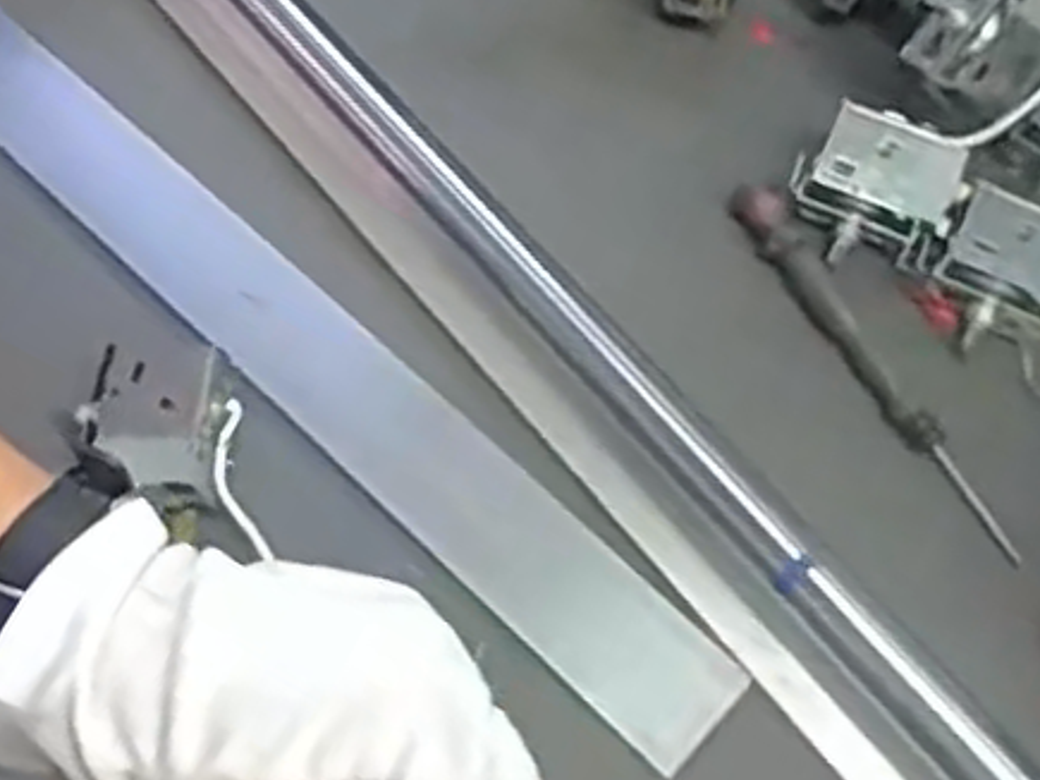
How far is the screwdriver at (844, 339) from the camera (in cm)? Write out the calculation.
Edge pixels: (746, 185), (1007, 564)
Physical size across the line of sight ≈ 14.4 cm
Size in pixels = √((1007 - 746)² + (564 - 185)²) = 460 px
Focal length ≈ 1430 px
Depth = focal length × physical size / size in pixels = 1430 × 14.4 / 460 = 44.8 cm
